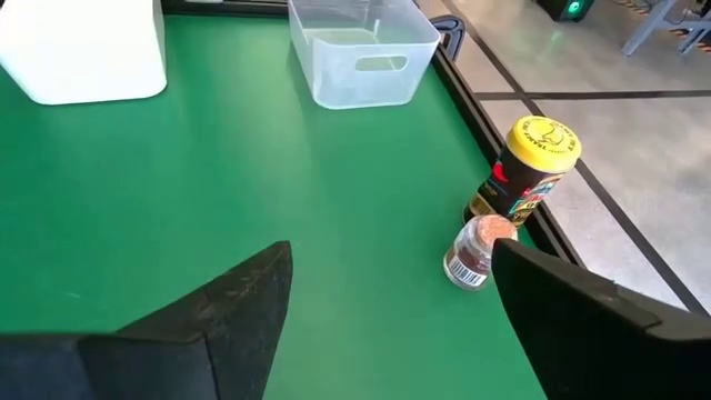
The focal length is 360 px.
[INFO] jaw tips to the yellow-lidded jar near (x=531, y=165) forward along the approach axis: 14.7 cm
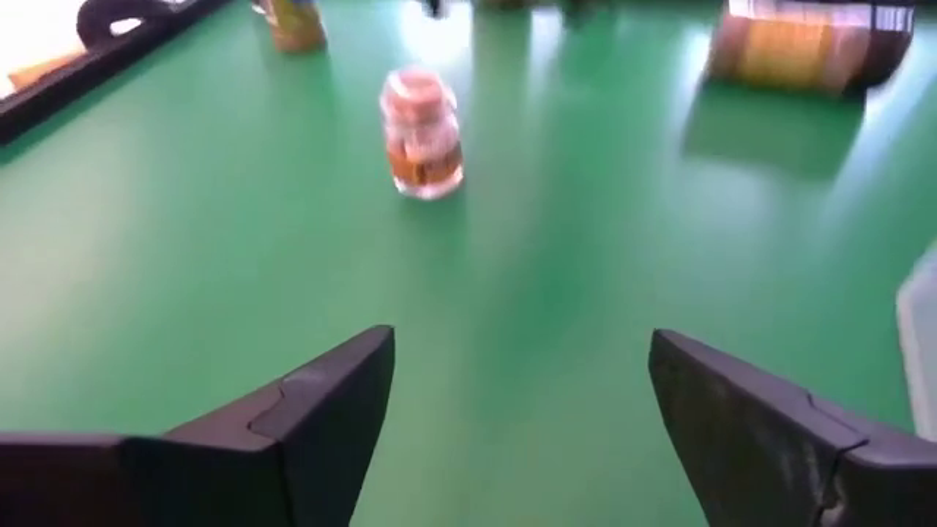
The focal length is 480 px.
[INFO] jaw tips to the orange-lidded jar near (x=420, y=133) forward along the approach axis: 14.8 cm
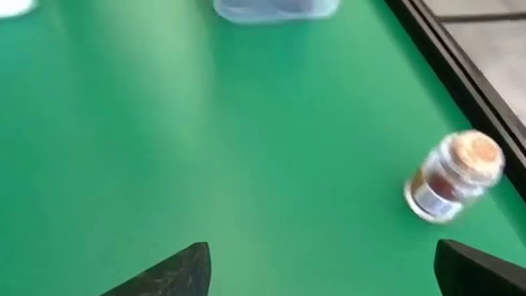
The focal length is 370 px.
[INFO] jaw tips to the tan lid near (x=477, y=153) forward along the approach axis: 11.4 cm
